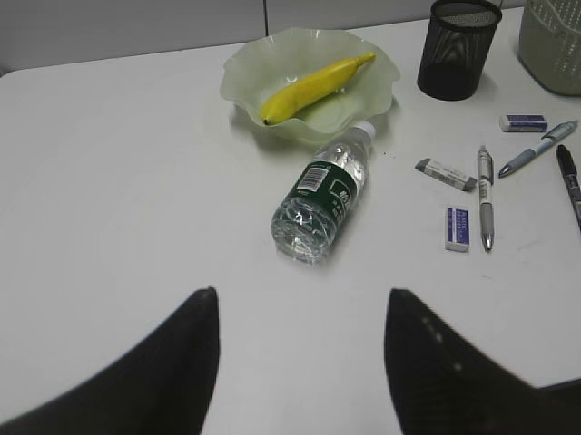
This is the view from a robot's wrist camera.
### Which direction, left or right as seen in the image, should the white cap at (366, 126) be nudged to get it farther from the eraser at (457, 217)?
left

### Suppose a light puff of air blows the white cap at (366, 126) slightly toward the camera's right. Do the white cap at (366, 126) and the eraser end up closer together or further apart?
closer together

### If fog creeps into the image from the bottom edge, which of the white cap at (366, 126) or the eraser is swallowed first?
the eraser

